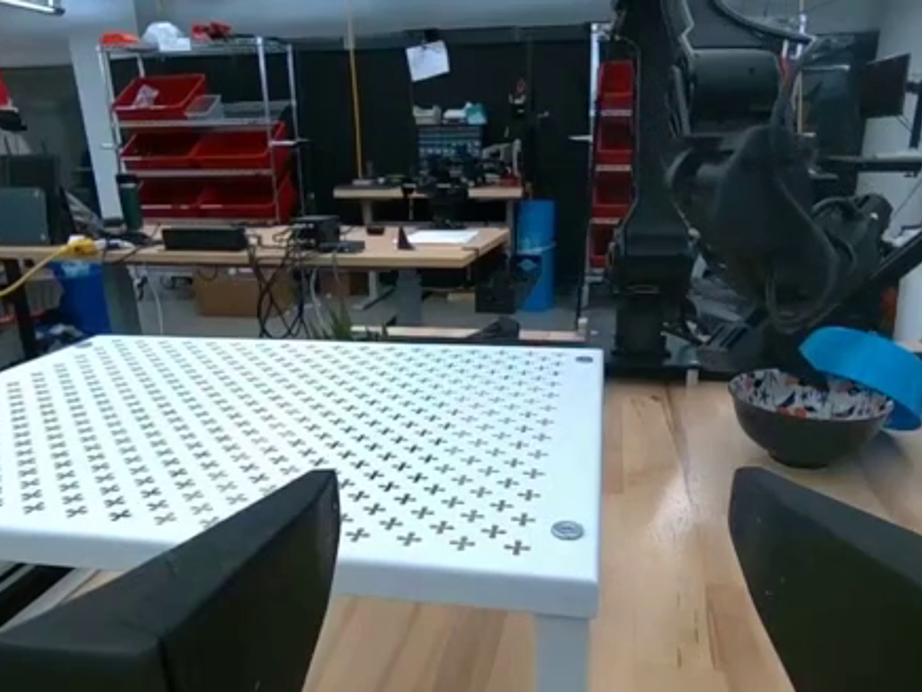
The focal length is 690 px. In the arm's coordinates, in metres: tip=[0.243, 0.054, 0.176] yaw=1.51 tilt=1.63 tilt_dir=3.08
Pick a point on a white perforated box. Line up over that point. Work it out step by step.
White perforated box: pixel (79, 460)
Going straight down, the gripper lands: below the image
Gap right in the image ≈ -0.164 m
Gap up in the image ≈ 0.138 m
Image right, in the arm's axes = (cos(yaw), sin(yaw)) = (cos(1.51), sin(1.51)) = (0.061, 0.998)
Image up, in the arm's axes = (-sin(yaw), cos(yaw)) = (-0.998, 0.061)
Move = gap right × image right + gap up × image up = -0.164 × (0.061, 0.998) + 0.138 × (-0.998, 0.061) = (-0.148, -0.155) m
New position = tip + move = (0.243, 0.054) + (-0.148, -0.155) = (0.095, -0.101) m
Length of the move = √((-0.148)² + (-0.155)²) = 0.214 m
Lined up already (within 0.02 m)? 0.214 ≥ 0.02, so no
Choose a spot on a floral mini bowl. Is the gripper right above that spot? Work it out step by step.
Floral mini bowl: pixel (809, 423)
Going straight down, the gripper lands: below the image
Gap right in the image ≈ 0.225 m
Gap up in the image ≈ 0.367 m
Image right, in the arm's axes = (cos(yaw), sin(yaw)) = (cos(1.51), sin(1.51)) = (0.061, 0.998)
Image up, in the arm's axes = (-sin(yaw), cos(yaw)) = (-0.998, 0.061)
Move = gap right × image right + gap up × image up = 0.225 × (0.061, 0.998) + 0.367 × (-0.998, 0.061) = (-0.353, 0.247) m
New position = tip + move = (0.243, 0.054) + (-0.353, 0.247) = (-0.110, 0.301) m
Length of the move = √((-0.353)² + 0.247²) = 0.431 m
Lined up (within 0.02 m)? 0.431 ≥ 0.02, so no
